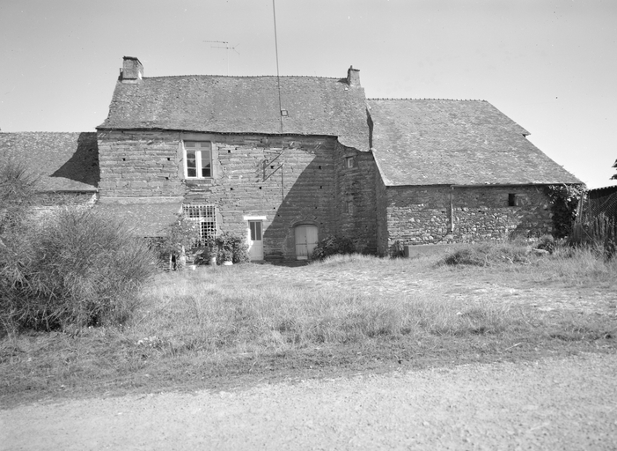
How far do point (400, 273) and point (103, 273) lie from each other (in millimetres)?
8890

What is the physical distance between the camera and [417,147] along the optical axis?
19.2m

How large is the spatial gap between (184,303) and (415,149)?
1406 centimetres

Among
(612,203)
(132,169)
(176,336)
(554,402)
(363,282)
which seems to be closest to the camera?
(554,402)

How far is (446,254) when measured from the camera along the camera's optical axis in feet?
46.6

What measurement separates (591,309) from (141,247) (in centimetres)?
812

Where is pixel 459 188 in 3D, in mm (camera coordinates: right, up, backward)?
(6500, 1577, -17312)

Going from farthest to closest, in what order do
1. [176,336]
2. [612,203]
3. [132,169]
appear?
[132,169] → [612,203] → [176,336]

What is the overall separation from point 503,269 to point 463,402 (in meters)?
9.04

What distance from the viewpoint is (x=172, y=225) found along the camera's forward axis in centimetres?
1723

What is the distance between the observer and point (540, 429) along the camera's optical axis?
128 inches

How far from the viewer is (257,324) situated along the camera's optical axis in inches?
260

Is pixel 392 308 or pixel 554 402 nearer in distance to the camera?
pixel 554 402

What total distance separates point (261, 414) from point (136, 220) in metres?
14.8

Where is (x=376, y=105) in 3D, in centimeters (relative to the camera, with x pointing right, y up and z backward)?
(378, 670, -2236)

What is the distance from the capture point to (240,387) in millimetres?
4383

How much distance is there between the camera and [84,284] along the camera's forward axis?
6.61 m

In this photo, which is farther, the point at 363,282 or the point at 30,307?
the point at 363,282

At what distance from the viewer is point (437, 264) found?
44.4ft

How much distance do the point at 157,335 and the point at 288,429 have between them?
3673 millimetres

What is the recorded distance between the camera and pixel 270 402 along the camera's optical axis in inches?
156

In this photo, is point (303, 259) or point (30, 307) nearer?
point (30, 307)

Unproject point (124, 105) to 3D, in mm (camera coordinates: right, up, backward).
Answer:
(-9113, 5952, -19859)
